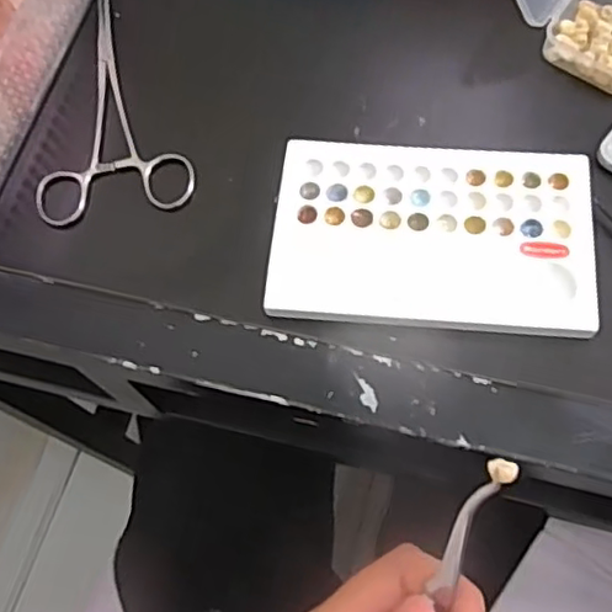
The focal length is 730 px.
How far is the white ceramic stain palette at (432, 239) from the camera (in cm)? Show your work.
Endpoints: (271, 229), (594, 250)
Physical size ≈ 16.0 cm
Apparent size = √((594 - 271)² + (250 - 229)²) = 324 px
Depth = focal length · physical size / apparent size = 730 · 16.0 / 324 = 36.0 cm
